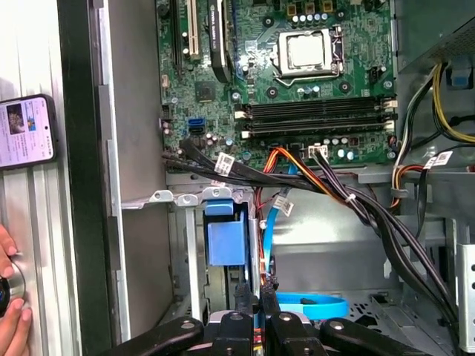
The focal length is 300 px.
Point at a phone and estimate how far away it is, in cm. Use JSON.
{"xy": [26, 130], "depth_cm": 33.7}
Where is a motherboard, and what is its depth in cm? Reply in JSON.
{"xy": [297, 74], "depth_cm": 30.3}
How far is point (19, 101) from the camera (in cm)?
33.7
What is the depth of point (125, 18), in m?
0.239
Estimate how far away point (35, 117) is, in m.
0.335
